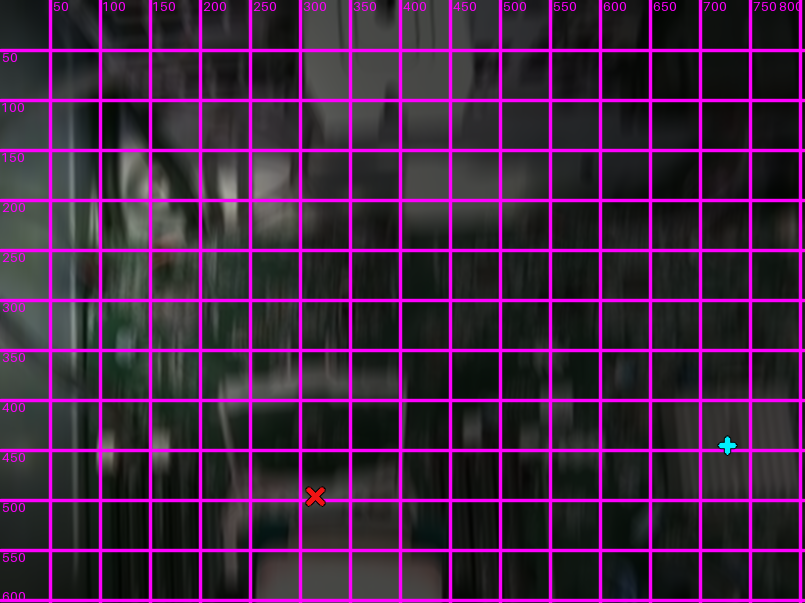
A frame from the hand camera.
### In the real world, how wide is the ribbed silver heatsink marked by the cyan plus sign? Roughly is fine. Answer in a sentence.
It measures about 46 millimeters.

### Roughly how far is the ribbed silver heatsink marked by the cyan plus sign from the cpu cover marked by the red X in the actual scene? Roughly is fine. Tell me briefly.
Straight line: 156 millimeters.

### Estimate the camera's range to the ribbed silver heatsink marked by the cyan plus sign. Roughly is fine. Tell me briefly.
Around 245 millimeters.

